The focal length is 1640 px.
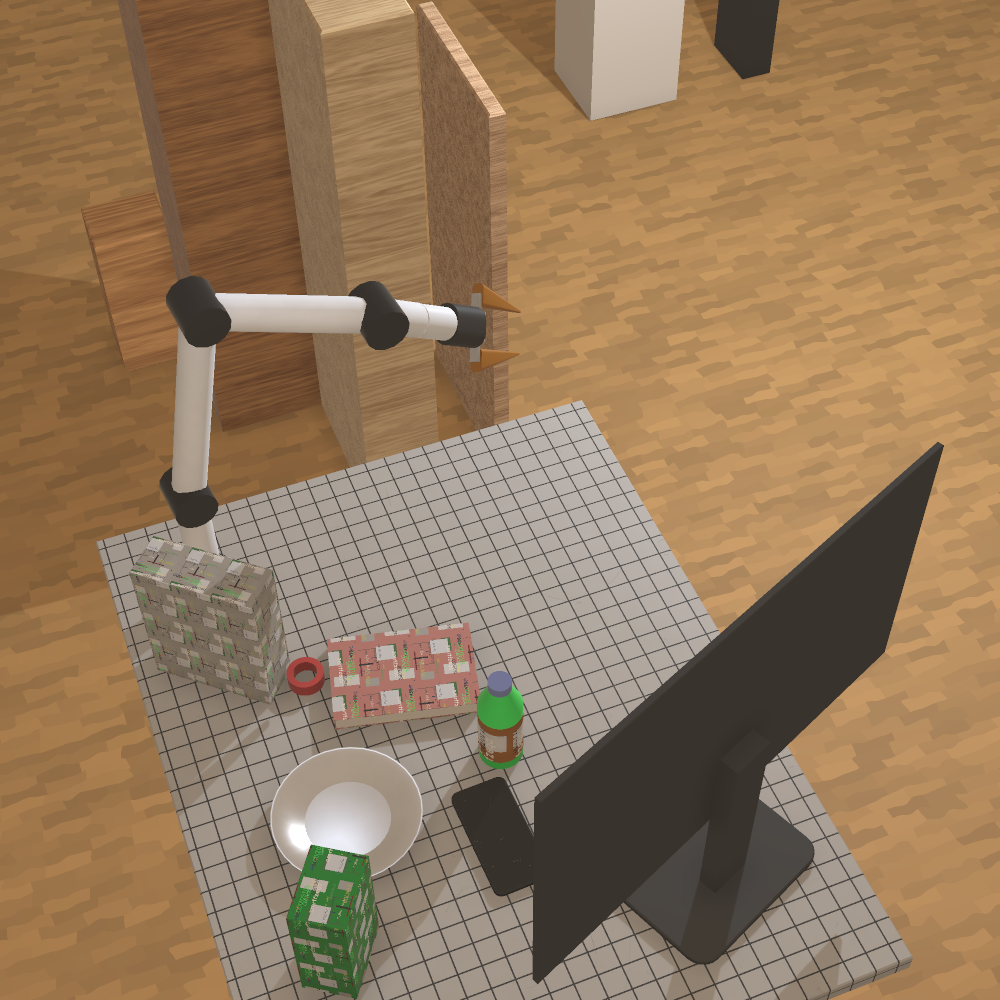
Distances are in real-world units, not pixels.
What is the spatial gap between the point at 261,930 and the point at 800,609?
75.4cm

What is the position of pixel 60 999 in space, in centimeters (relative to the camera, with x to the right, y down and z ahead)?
(-74.9, 85.1, 278.6)

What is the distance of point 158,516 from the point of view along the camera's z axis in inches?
137.38

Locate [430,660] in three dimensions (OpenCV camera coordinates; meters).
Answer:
(-0.092, 0.211, 2.154)

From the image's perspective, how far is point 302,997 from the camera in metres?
1.875

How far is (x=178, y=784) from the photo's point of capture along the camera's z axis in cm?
206.0

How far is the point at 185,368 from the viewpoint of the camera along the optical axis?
6.385ft

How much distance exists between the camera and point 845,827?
2.986 m

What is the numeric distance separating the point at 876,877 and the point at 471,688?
1.148 m

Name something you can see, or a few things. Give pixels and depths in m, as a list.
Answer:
- box (333, 921): 1.749 m
- book (402, 675): 2.139 m

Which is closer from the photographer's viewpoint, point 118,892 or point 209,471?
point 118,892

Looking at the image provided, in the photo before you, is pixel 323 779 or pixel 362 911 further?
pixel 323 779

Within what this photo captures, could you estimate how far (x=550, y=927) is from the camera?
1.654 m

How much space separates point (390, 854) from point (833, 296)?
92.19 inches

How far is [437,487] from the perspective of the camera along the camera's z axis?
2381mm

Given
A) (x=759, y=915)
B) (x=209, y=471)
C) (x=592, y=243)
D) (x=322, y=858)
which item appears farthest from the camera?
(x=592, y=243)

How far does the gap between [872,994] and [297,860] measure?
125.9 cm

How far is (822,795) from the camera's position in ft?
9.940
